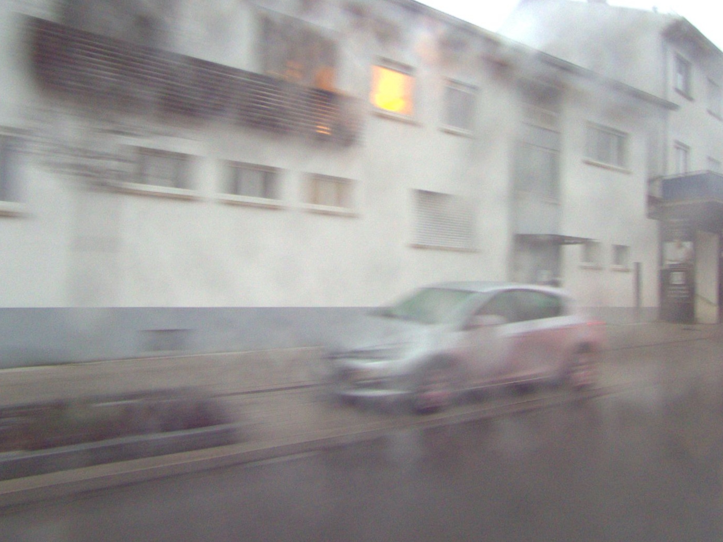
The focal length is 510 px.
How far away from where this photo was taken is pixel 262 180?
10.7 metres

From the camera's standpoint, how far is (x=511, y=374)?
6.85 metres

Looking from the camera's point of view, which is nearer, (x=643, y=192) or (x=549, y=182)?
(x=549, y=182)

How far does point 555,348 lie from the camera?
23.8 ft

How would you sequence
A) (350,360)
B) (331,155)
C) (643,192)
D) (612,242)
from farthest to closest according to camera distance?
(643,192) > (612,242) > (331,155) > (350,360)

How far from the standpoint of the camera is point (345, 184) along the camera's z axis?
11268 mm

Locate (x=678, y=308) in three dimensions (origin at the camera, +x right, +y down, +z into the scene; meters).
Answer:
(10.28, 1.17, 17.72)

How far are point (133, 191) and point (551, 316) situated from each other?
6.85 meters

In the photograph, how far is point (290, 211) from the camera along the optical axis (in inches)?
405

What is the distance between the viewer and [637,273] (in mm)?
18139

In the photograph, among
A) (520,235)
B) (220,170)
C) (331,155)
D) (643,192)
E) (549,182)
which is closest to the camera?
(220,170)

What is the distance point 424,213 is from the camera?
41.3ft

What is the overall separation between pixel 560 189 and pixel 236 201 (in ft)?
33.5

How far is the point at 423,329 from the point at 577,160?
12.1 metres

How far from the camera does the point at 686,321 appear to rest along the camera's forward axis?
17574 millimetres

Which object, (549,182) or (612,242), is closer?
(549,182)

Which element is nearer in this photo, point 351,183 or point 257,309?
point 257,309

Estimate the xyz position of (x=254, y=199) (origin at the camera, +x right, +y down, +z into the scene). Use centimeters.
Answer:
(-211, -134, 990)

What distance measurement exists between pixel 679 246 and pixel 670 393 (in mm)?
4714

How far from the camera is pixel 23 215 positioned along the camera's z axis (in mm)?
7528

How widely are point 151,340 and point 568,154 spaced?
42.4 ft

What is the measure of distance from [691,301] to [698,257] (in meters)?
1.54

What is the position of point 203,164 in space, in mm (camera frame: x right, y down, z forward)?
(-2908, -1892, 9242)
